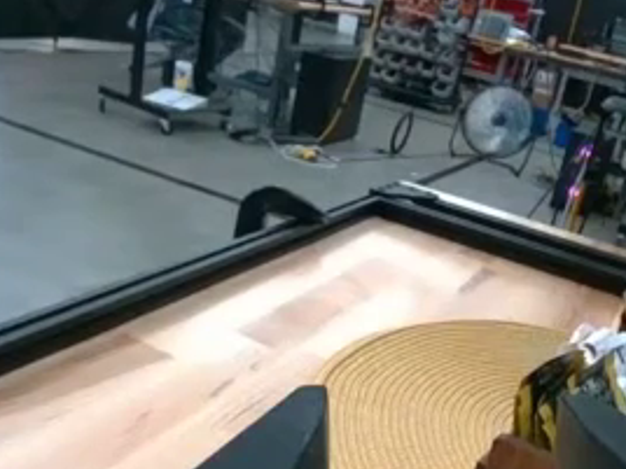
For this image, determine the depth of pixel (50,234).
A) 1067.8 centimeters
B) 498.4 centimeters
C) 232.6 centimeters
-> C)
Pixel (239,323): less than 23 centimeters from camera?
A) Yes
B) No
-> B)
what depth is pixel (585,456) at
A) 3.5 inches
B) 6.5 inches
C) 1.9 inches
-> A)
